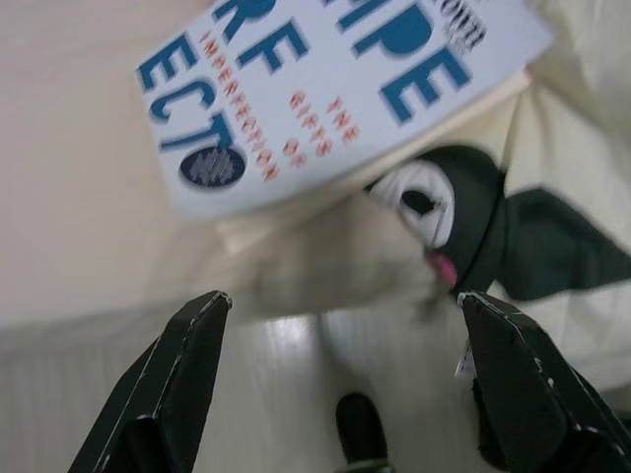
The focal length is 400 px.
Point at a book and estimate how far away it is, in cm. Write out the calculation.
Position in the image: (277, 98)
Edges: (152, 128), (548, 31)
Apparent size = sqrt((548 - 152)**2 + (128 - 31)**2) = 408 px
Real size ~ 18.2 cm
Depth = focal length * real size / apparent size = 400 * 18.2 / 408 = 17.8 cm
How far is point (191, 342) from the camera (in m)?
0.082
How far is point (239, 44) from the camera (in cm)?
19.3
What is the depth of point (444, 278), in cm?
21.2
